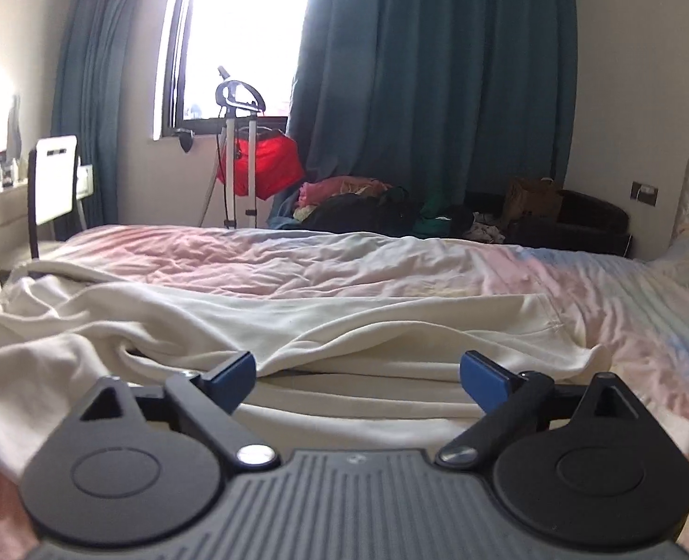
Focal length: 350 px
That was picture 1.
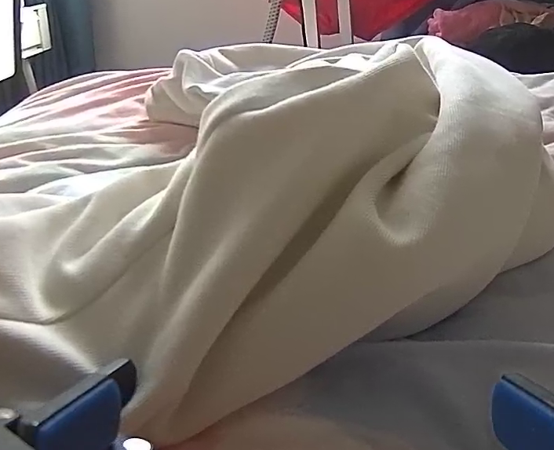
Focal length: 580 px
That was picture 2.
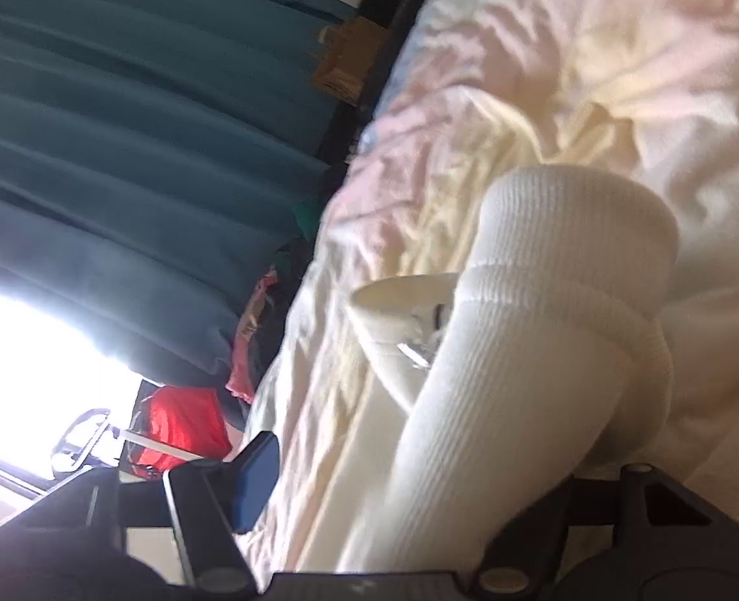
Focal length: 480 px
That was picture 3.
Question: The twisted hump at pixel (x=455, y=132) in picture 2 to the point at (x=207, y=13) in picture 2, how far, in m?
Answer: 1.70 metres

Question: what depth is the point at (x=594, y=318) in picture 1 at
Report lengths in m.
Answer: 0.51 metres

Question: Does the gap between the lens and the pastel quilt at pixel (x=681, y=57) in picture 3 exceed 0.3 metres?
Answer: nope

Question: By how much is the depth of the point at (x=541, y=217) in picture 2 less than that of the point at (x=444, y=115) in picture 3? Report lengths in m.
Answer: 0.11 metres

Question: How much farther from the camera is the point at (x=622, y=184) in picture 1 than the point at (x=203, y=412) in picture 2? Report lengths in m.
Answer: 1.02 metres

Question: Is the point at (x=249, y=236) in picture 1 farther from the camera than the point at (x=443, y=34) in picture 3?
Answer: yep

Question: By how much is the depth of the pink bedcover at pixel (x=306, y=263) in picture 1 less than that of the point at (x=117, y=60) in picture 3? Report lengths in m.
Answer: 0.80 metres

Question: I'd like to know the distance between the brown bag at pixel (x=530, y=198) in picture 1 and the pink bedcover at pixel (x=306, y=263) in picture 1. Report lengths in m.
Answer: 1.33 metres

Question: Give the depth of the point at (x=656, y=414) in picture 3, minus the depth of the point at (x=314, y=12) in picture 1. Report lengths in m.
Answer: -1.27 metres

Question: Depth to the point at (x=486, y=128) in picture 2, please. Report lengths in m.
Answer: 0.30 metres

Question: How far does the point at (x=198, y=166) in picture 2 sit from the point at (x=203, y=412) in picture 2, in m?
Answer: 0.11 metres

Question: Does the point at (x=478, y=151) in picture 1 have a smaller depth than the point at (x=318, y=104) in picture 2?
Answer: nope

